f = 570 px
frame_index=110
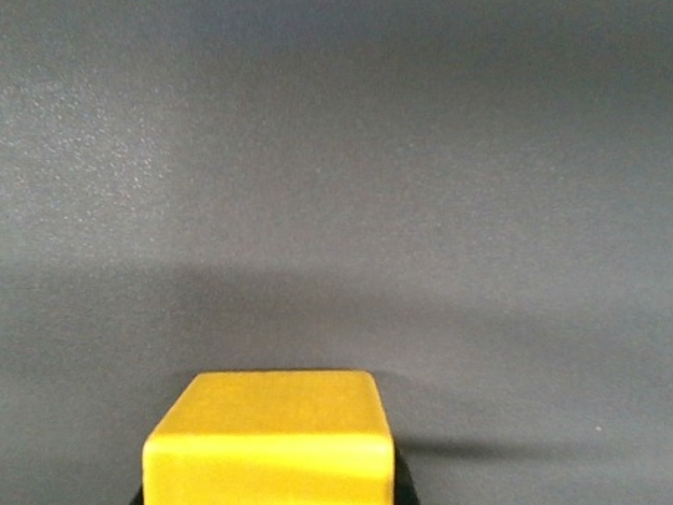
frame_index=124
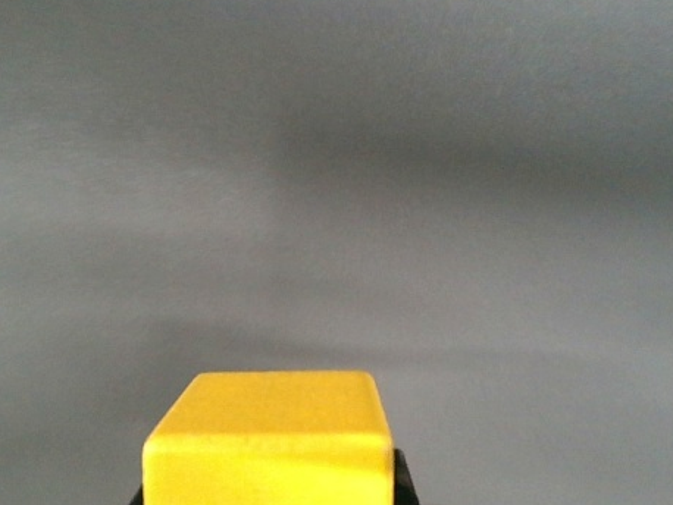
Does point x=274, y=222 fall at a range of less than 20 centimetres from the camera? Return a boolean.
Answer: false
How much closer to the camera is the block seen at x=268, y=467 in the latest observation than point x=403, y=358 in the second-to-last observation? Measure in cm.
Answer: 5.9 centimetres
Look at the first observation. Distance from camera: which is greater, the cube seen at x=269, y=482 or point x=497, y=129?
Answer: point x=497, y=129
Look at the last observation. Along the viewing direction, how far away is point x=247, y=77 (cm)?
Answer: 29.2 centimetres
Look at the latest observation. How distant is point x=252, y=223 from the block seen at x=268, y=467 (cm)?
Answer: 20.5 centimetres
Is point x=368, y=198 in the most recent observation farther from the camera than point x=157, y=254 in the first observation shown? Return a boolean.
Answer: true
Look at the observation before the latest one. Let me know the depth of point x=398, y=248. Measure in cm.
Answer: 16.5 centimetres
